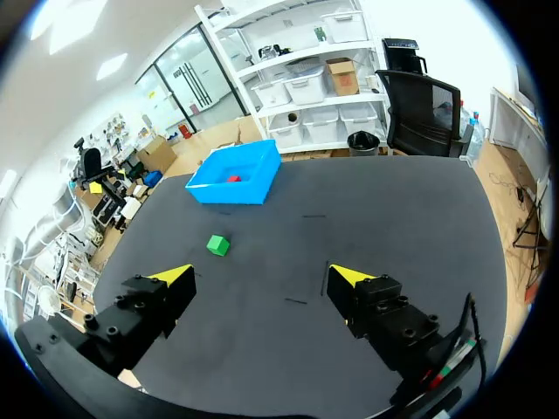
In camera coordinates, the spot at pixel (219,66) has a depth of 2.712 meters.
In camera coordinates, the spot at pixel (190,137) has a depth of 3.707 meters.
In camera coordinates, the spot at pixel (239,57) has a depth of 2.427 meters.
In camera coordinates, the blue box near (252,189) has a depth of 0.384 meters.
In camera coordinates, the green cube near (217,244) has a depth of 0.347 meters.
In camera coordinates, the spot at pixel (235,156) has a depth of 0.545 meters.
